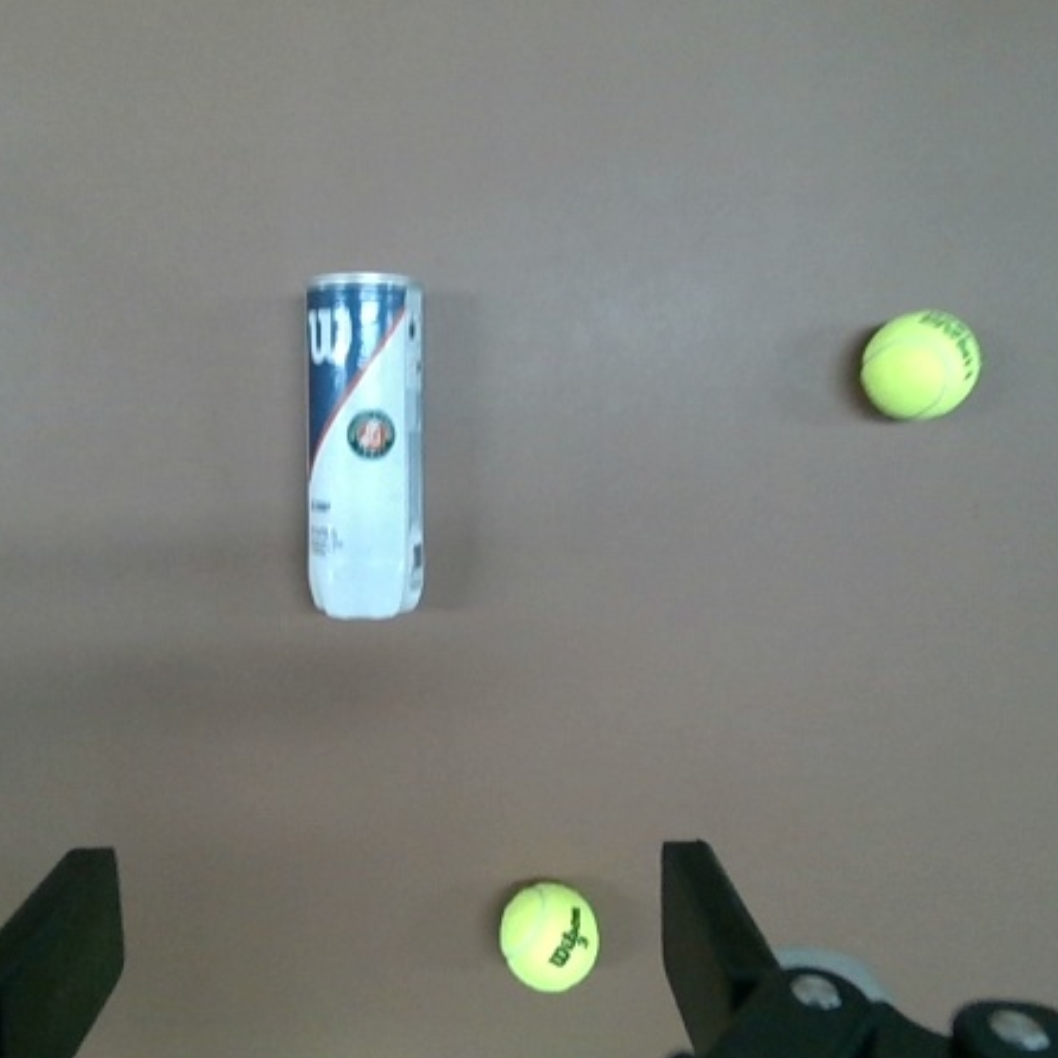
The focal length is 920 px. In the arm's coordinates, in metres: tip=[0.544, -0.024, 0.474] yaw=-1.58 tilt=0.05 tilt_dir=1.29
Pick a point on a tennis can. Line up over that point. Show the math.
Tennis can: pixel (364, 448)
Where the gripper would land: (463, 538)
Offset right in the picture ~ -0.057 m
Offset up in the picture ~ 0.064 m
Picture right, in the arm's axes = (cos(yaw), sin(yaw)) = (cos(-1.58), sin(-1.58)) = (-0.009, -1.000)
Picture up, in the arm's axes = (-sin(yaw), cos(yaw)) = (1.000, -0.009)
Move = offset right * picture right + offset up * picture up = -0.057 * (-0.009, -1.000) + 0.064 * (1.000, -0.009) = (0.065, 0.056) m
Target = tip + move = (0.544, -0.024) + (0.065, 0.056) = (0.609, 0.032) m
Distance to move = sqrt(0.065**2 + 0.056**2) = 0.086 m
Lined up to begin with (within 0.02 m)? 0.086 >= 0.02, so no
